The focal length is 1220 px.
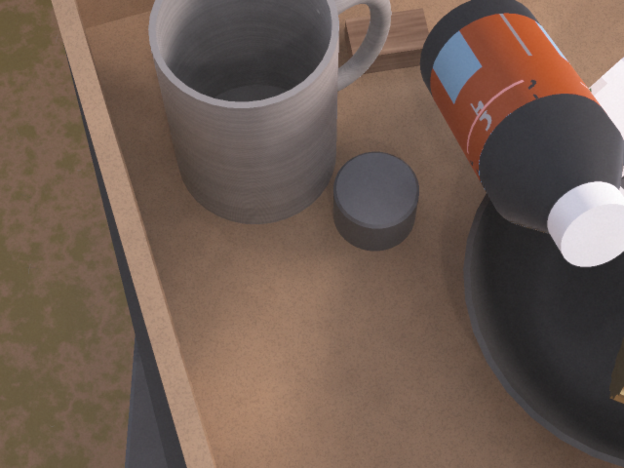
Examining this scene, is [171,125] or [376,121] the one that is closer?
[171,125]

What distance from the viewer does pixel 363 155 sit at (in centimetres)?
58.1

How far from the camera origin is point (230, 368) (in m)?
0.568

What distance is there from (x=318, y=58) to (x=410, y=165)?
77 mm

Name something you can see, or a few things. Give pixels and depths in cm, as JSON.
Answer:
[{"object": "cylinder", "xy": [375, 201], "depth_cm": 57.1}, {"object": "mug", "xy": [253, 62], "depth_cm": 60.7}]

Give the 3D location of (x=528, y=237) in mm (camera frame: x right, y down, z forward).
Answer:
(103, 2, 578)

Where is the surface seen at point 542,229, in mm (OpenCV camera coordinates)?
(88, -2, 468)

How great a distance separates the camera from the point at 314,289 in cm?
58.4

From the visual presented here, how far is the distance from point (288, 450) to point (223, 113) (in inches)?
6.22

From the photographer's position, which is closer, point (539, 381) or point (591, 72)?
point (539, 381)

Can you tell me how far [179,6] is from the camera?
1.764ft

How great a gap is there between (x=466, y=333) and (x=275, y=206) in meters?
0.109

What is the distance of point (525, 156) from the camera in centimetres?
45.9

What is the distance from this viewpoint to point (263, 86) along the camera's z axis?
62.6 cm

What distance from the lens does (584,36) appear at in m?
0.642

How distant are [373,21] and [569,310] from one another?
0.164m

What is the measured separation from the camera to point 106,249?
148.5 centimetres

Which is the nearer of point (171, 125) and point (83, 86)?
point (83, 86)
